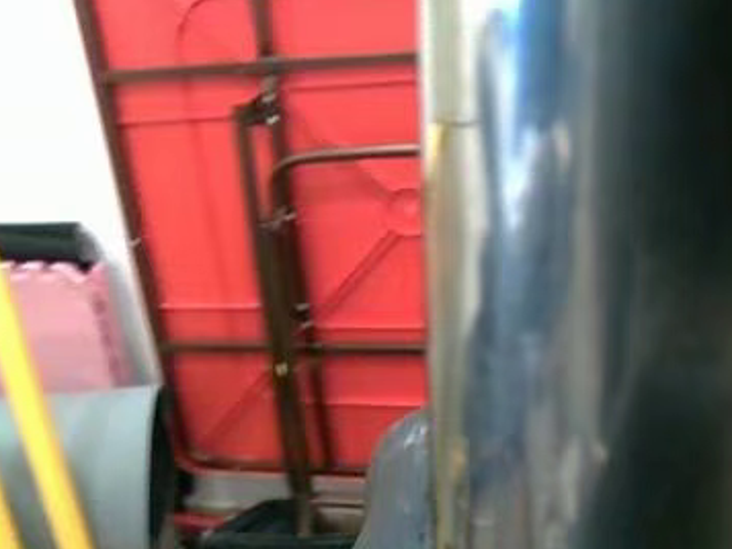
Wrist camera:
### How far off is the pole @ (685, 271) from whoever took this picture?
A. 64 mm B. 31 mm C. 15 mm
A.

### Depth estimate for pixel (564, 521), please.
A. 153 mm B. 72 mm
B.

### Need depth of pixel (87, 13) from the camera.
A. 1135 mm B. 2409 mm
A.

### How far away does pixel (439, 199) sit from the point where this was shot?
A. 36 mm B. 336 mm C. 75 mm D. 159 mm
C.

### Tell me whether pixel (300, 191) is closer to the camera than pixel (663, 19).
A. Yes B. No
B.

### Please report the distance between the lens and pixel (689, 336).
A. 139 mm B. 66 mm
B.

